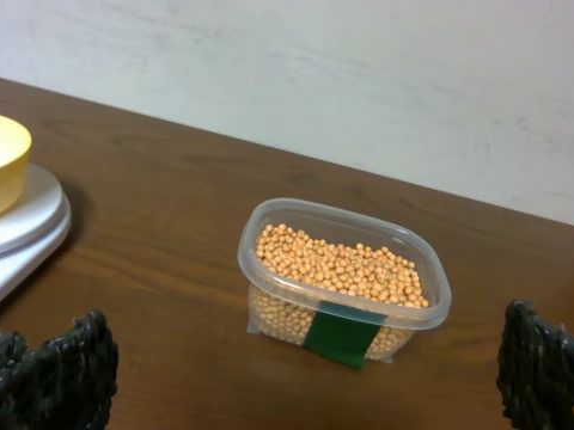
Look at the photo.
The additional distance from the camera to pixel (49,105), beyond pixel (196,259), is 8 inches.
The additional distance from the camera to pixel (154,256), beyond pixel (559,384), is 11 inches.
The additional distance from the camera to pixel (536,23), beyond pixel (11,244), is 9 inches.
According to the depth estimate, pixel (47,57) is 23 inches from the camera.
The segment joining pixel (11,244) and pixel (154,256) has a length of 4 inches.
